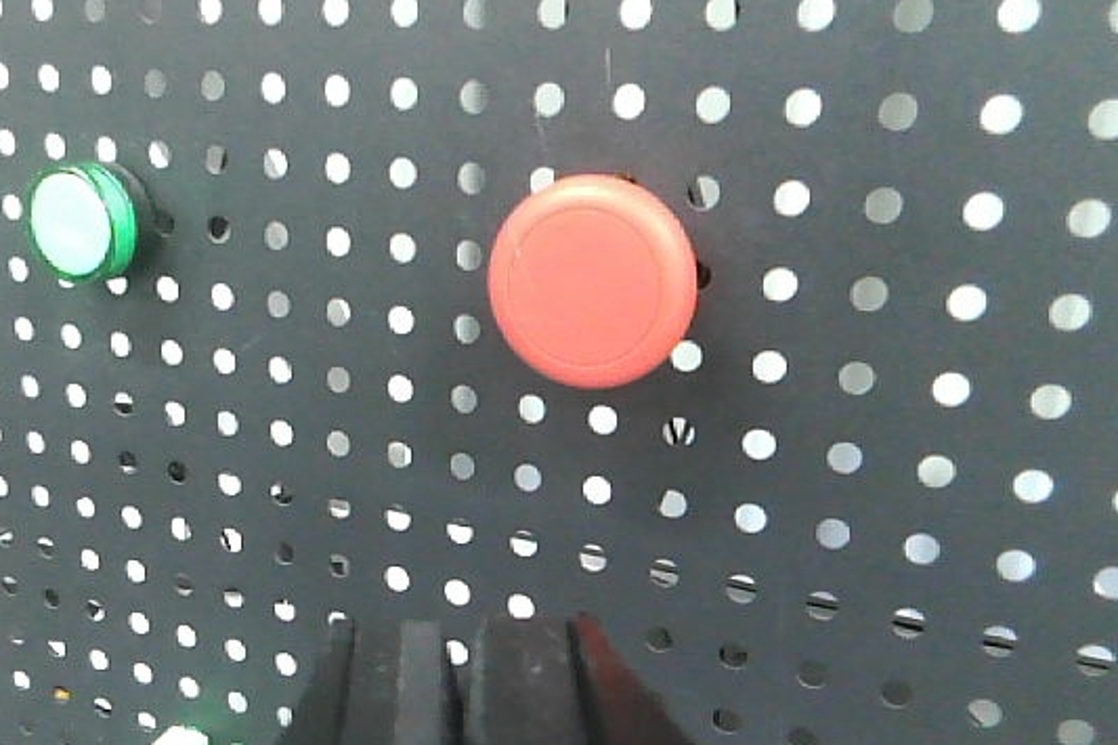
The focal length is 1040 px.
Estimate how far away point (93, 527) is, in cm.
28.9
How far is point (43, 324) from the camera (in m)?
0.279
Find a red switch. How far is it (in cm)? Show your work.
Position in the image: (592, 278)
Endpoints: (593, 175), (593, 387)
Span in pixels = 387 - 175 = 212 px
Physical span: about 3.9 cm
Depth = focal length * physical span / span in pixels = 1040 * 3.9 / 212 = 19.1 cm
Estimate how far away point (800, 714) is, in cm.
22.0
